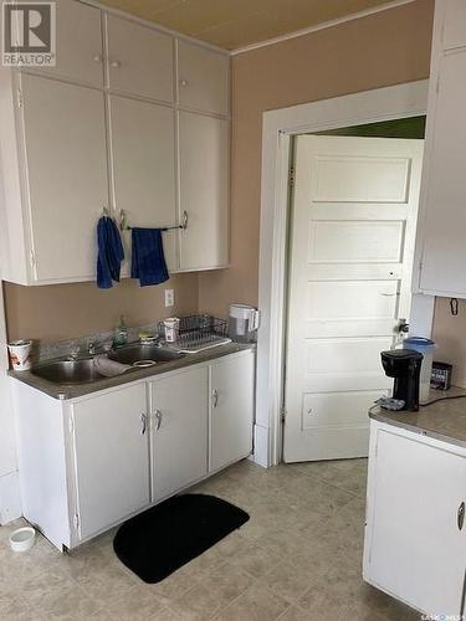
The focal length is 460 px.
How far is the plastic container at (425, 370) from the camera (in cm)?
204.9
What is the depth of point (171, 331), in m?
2.88
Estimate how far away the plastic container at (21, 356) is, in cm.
236.1
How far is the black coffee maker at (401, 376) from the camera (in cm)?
190.2
